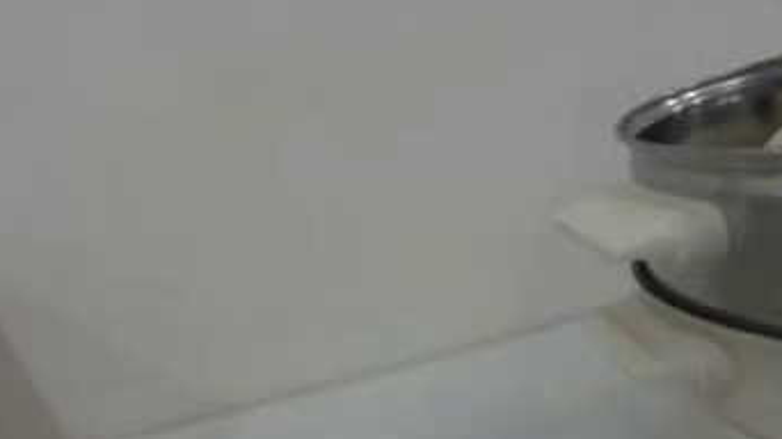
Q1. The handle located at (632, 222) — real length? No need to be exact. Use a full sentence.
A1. The longest side of the handle located at (632, 222) is approximately 0.07m.

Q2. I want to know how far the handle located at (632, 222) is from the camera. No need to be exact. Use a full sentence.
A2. Relative to the camera, the handle located at (632, 222) sits at a depth of 0.32m.

